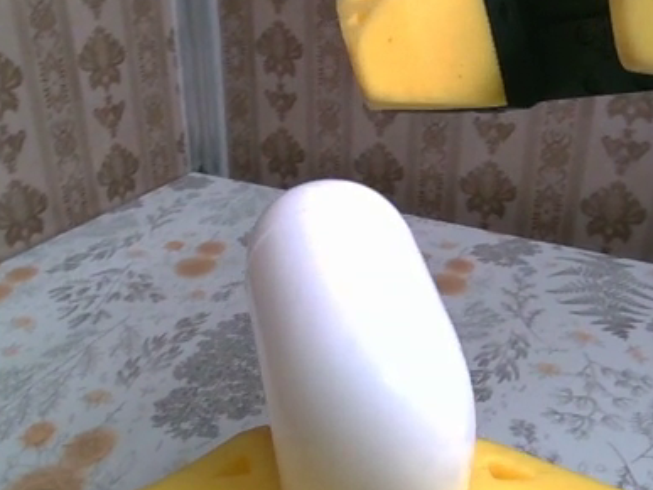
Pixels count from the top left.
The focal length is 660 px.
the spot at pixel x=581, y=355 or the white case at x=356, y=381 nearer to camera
The white case at x=356, y=381

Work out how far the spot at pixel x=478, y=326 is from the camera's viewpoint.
Approx. 21.3 in

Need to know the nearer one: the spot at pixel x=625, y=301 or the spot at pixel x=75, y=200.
The spot at pixel x=625, y=301

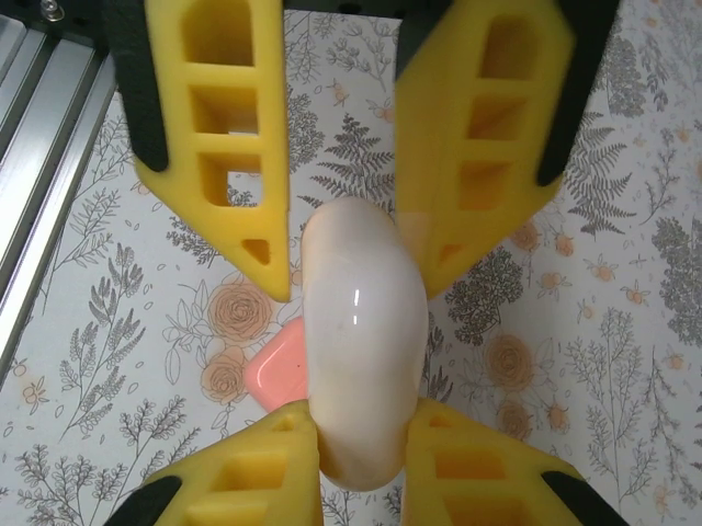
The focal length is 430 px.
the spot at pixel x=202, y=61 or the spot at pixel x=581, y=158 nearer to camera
The spot at pixel x=202, y=61

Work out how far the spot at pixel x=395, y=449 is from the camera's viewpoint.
Approx. 3.0 in

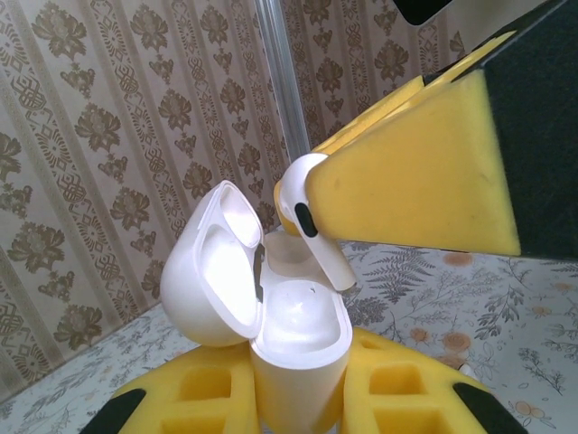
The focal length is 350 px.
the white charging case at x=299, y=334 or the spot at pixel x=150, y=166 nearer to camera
The white charging case at x=299, y=334

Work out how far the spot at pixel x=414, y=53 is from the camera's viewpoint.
Approx. 24.6 in

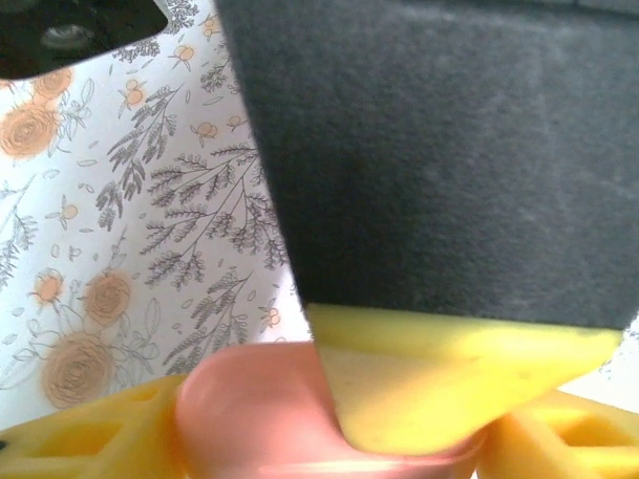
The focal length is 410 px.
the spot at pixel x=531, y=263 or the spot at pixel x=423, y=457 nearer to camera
The spot at pixel x=531, y=263

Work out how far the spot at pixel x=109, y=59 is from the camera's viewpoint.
Approx. 11.6 in

